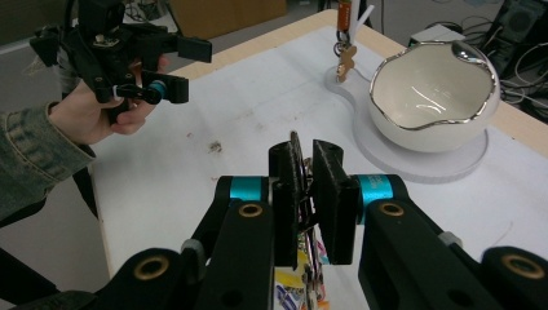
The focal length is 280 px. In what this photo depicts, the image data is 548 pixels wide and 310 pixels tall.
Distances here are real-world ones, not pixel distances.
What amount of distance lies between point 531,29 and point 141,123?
5.148ft

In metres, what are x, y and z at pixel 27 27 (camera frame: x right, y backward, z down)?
(-1.789, -2.031, -0.921)

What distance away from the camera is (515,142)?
1.179ft

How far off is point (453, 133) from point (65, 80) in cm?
39.6

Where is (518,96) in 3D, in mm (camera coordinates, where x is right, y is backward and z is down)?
(1105, -1259, -263)

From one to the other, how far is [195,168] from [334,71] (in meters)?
0.271

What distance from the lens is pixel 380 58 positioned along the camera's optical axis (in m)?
0.499

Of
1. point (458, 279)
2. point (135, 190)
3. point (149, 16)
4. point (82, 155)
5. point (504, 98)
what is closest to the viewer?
point (458, 279)

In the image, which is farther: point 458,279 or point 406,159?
point 406,159

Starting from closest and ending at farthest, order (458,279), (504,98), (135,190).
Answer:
(458,279), (135,190), (504,98)

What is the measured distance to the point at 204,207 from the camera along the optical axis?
0.348m

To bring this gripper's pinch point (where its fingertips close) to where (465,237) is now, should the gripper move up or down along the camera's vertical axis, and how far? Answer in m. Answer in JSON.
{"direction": "down", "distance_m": 0.081}

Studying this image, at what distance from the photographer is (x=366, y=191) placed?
0.080 m

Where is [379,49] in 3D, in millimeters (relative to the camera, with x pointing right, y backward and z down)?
(203, -539, -202)

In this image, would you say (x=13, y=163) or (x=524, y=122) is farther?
(x=524, y=122)

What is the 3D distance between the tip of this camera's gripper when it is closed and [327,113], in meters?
0.331

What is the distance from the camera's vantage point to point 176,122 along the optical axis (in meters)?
0.450

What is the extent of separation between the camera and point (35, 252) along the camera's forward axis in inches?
43.01

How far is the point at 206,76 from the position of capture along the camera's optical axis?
1.699ft

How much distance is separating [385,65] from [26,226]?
4.904ft

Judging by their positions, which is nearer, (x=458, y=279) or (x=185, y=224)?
(x=458, y=279)

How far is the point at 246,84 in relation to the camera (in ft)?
1.611

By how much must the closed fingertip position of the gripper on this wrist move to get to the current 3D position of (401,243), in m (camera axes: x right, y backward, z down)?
(0.017, 0.055, 0.012)

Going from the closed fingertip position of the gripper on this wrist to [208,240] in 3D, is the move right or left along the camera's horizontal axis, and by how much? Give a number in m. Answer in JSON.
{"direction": "left", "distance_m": 0.026}

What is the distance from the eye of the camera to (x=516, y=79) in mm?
1340

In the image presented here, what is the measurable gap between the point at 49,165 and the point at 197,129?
19.0 cm

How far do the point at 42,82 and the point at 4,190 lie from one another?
6.438ft
